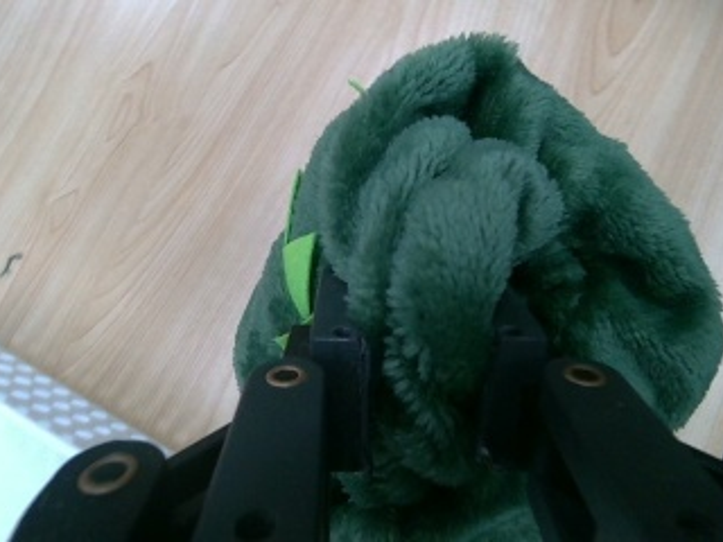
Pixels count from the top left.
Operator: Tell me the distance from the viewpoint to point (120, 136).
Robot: 32.2 centimetres
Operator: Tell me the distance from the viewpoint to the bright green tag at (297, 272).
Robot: 9.9 centimetres
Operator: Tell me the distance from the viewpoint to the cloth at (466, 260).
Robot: 7.3 centimetres
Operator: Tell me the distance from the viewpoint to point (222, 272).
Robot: 30.0 centimetres
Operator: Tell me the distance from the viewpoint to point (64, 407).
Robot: 26.2 centimetres
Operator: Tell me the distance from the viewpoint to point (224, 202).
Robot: 30.7 centimetres
